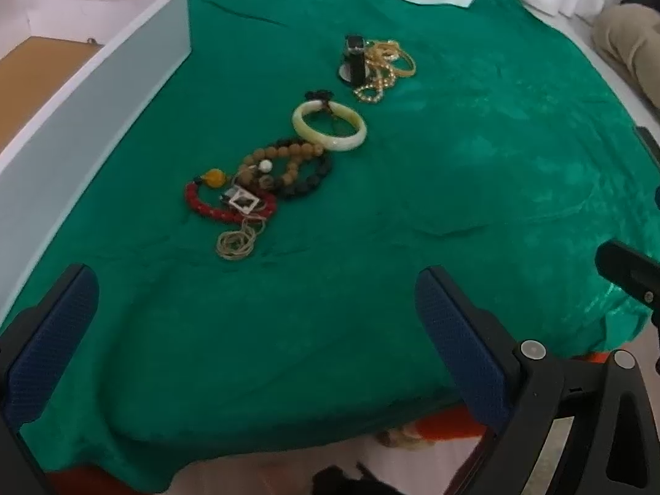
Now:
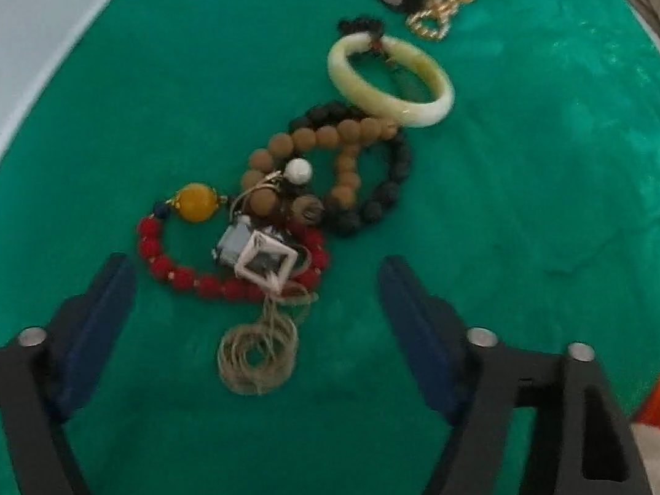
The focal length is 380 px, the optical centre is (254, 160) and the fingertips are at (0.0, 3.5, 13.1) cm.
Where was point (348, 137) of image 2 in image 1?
[293, 152]
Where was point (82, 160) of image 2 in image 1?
[158, 157]
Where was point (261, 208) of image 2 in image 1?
[245, 181]
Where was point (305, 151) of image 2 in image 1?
[270, 157]
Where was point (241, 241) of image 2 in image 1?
[233, 192]
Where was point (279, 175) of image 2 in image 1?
[255, 167]
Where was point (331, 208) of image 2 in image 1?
[279, 183]
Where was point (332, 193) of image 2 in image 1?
[281, 177]
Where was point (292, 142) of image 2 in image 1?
[264, 153]
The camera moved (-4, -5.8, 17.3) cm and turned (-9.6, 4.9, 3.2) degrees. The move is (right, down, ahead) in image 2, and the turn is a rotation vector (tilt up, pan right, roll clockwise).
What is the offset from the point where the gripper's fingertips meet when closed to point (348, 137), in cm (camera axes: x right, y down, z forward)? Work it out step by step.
Same point in image 1: (293, 152)
Lens distortion: small
With the camera's turn undone = (293, 152) rotated by (9.6, -4.9, -3.2) degrees = (258, 86)
Disparity in x = 258 − 348 = -90 px
Pixels from centre = 258 − 254 = 4 px
Depth = (focal length × move right − pixels from centre × move ahead) / disparity = (380 × (-4) − 4 × 17.3) / (-90) = (-1520 − 69.2) / (-90) = -1589.2 / (-90) = 17.7 cm
Right of the camera = (x − centre x) × depth / focal length = (348 − 254) × 17.7 / 380 = 4.4 cm
Down from the camera = (y − centre y) × depth / focal length = (137 − 160) × 17.7 / 380 = -1.1 cm
Offset = (right, down, depth) − fingertips = (4.4, -1.1, 17.7) − (0.0, 3.5, 13.1) = (4.4, -4.6, 4.6) cm
Would closing now pinch that exact spot? no
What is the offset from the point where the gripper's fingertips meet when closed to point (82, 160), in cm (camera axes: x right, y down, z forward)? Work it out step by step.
Same point in image 1: (158, 157)
Lens distortion: small
With the camera's turn undone = (158, 157) rotated by (9.6, -4.9, -3.2) degrees = (119, 98)
Disparity in y = 98 − 160 = -62 px
Pixels from centre = 98 − 160 = -62 px
Depth = (focal length × move down − pixels from centre × move ahead) / disparity = (380 × (-5.8) − (-62) × 17.3) / (-62) = (-2204 − (-1072.6)) / (-62) = -1131.4 / (-62) = 18.2 cm
Right of the camera ≈ -8.9 cm
Down from the camera ≈ 0.0 cm
Offset = (right, down, depth) − fingertips = (-8.9, 0.0, 18.2) − (0.0, 3.5, 13.1) = (-8.9, -3.5, 5.1) cm
Would closing now pinch that exact spot? no
